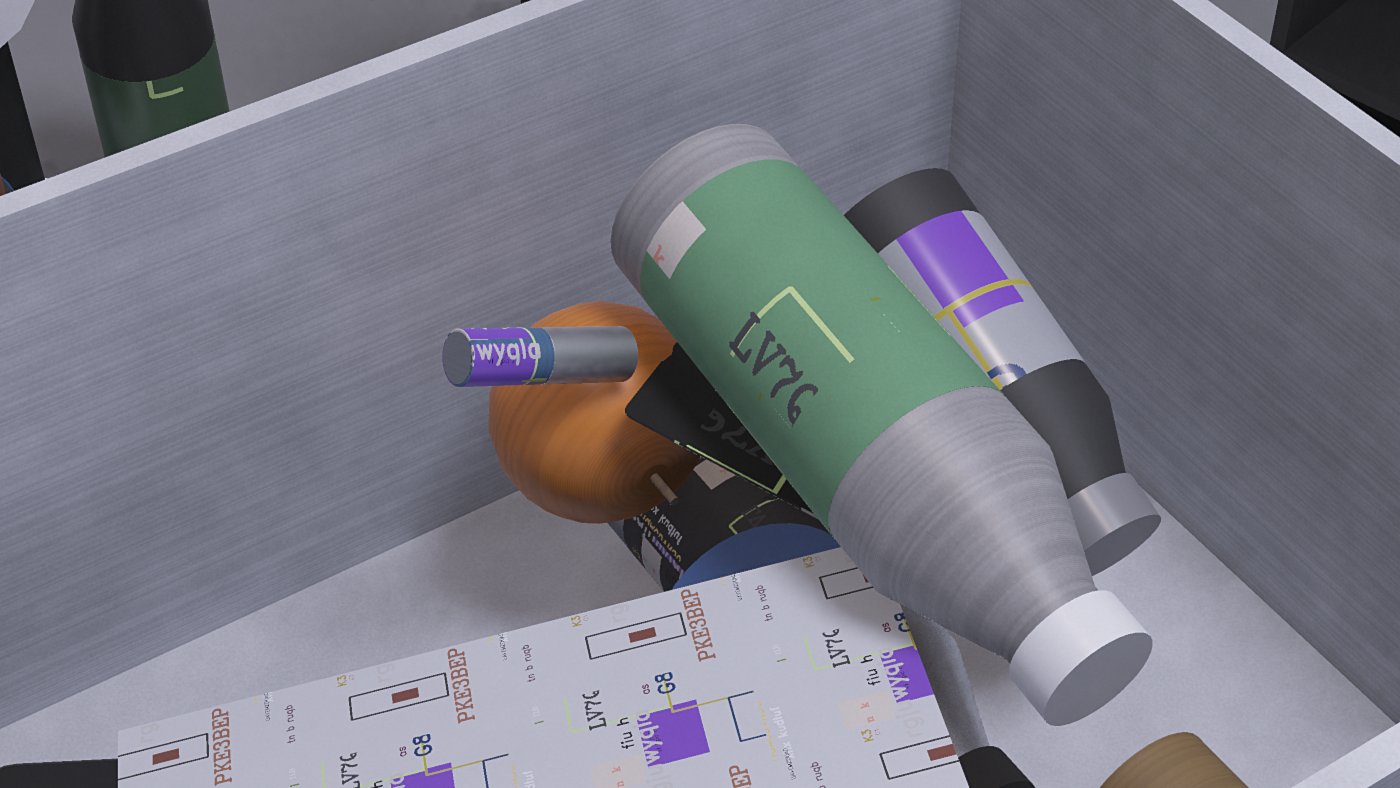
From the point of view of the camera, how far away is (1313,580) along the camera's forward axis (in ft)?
2.119

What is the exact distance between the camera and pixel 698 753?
0.526 metres

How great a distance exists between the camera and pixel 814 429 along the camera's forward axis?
21.25 inches

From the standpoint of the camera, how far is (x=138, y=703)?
0.650m

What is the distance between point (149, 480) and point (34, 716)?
0.270ft

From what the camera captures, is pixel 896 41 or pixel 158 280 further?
pixel 896 41

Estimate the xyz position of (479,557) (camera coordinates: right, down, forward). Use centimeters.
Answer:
(-6.5, 4.8, 68.7)

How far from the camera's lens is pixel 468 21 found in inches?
34.90

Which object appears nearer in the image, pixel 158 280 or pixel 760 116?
pixel 158 280

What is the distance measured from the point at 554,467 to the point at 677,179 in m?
0.083

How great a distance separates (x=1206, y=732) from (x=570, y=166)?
0.234m

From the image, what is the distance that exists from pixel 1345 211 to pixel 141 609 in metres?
0.340

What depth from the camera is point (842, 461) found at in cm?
53.4

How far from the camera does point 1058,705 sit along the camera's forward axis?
0.512 m

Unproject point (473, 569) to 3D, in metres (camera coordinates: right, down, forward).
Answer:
(-0.067, 0.052, 0.684)

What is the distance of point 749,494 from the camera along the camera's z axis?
63.4cm

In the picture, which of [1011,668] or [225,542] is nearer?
[1011,668]

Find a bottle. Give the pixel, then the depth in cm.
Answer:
(874, 413), 53.1 cm
